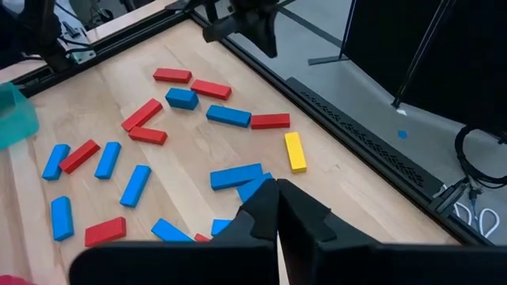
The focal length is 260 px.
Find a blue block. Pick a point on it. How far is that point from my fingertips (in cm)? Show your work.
Where the fingertips would meet: pixel (279, 188), depth ≈ 10.9 cm
Blue block: pixel (226, 178), depth ≈ 44.2 cm
Forward = object depth - fingertip depth = 44.2 - 10.9 = 33.3 cm
Right of the fingertips ≈ -6.0 cm
Down from the fingertips ≈ 4.0 cm
Straight-line distance = √(forward² + right² + down²) = √(33.3² + (-6.0)² + 4.0²) = 34.1 cm
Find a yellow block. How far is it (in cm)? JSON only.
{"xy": [293, 142], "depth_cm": 46.6}
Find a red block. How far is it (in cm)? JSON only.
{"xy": [90, 147], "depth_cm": 51.5}
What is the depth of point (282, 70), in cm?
184.5
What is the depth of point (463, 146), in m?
1.339
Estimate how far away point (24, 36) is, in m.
0.545
